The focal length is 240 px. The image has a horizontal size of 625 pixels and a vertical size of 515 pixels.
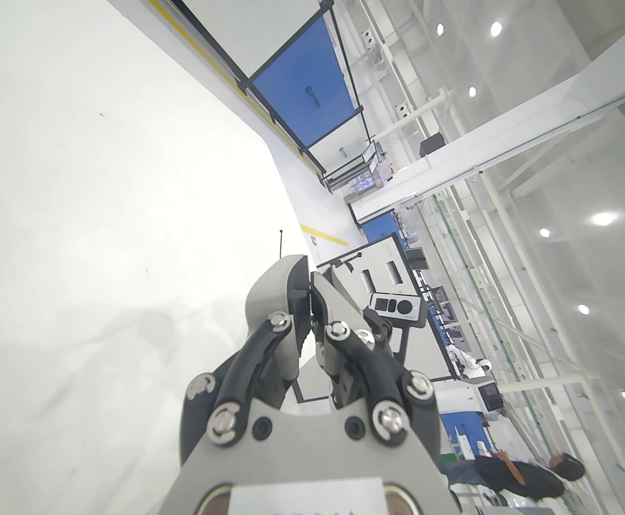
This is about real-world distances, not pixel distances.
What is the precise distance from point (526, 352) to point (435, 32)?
5287 millimetres

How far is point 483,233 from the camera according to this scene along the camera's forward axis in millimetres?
3903

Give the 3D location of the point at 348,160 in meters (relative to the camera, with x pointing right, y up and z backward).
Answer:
(0.654, 1.749, -3.454)

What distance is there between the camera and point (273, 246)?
442 mm

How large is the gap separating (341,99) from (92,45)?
9.141 ft

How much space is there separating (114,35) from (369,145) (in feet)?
10.486

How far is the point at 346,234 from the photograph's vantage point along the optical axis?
11.582ft

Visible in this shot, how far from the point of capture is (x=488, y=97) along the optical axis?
2.917 m

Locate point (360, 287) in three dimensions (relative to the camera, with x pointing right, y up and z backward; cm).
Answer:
(24.6, -7.2, -102.0)

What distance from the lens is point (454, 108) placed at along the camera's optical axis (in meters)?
3.565

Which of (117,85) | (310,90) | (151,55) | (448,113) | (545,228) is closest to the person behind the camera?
(117,85)

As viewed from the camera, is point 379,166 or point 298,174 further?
point 379,166

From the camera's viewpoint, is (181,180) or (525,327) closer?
(181,180)

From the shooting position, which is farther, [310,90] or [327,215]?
[327,215]

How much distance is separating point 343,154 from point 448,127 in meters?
1.956

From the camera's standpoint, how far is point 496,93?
109.37 inches

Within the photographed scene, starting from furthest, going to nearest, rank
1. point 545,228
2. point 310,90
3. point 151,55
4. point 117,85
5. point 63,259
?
1. point 545,228
2. point 310,90
3. point 151,55
4. point 117,85
5. point 63,259

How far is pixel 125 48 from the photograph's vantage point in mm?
285

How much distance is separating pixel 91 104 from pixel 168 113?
118 mm

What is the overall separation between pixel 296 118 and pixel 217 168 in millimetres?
2642

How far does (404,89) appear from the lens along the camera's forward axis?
12.508 feet

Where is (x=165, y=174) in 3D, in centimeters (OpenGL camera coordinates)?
(-17.8, 12.3, -27.6)

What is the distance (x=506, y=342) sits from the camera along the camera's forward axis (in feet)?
12.632
